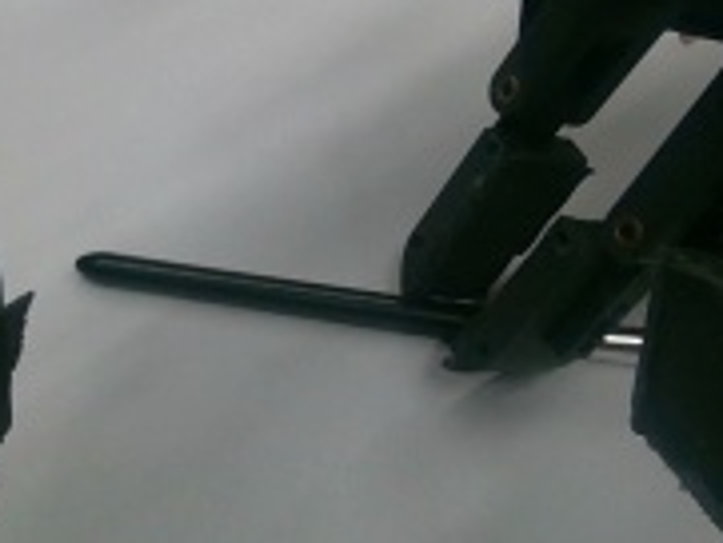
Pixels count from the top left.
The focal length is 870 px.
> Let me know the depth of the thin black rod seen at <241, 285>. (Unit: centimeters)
19.6 centimeters.
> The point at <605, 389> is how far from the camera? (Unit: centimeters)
18.8 centimeters.
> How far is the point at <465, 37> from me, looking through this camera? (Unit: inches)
10.0 inches.
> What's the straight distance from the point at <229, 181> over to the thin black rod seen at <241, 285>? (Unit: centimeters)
3.5 centimeters.
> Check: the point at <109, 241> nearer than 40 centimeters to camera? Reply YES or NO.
YES.
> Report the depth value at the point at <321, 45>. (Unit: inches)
9.8 inches.
